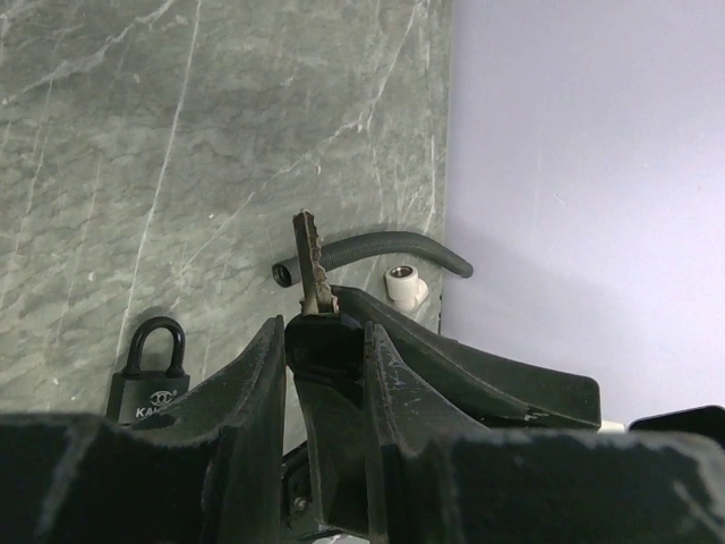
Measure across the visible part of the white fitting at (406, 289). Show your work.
Real span ≈ 5.5 cm
Edges: (392, 267), (417, 305)
Span in the image = √((417 − 392)² + (305 − 267)²) = 45 px
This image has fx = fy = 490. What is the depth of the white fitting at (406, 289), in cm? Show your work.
Distance = focal length × real span / span in the image = 490 × 5.5 / 45 = 59.9 cm
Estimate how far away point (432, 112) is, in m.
0.61
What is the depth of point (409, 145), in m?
0.58
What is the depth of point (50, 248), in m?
0.29
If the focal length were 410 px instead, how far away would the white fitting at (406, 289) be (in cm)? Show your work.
Distance = focal length × real span / span in the image = 410 × 5.5 / 45 = 50.1 cm
